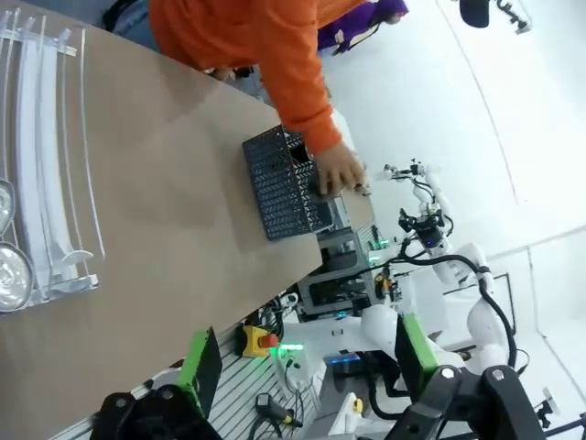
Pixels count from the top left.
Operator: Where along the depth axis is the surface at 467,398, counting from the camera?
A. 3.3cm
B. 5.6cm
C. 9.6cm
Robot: C
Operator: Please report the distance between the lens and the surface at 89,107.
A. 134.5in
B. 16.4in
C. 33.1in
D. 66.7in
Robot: B
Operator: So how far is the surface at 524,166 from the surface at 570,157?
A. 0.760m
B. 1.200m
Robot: A
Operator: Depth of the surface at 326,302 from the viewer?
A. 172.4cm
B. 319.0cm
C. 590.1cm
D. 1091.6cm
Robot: B
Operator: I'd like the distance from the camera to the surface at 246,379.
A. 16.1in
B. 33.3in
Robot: B
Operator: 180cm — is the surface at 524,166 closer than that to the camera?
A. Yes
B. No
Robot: B
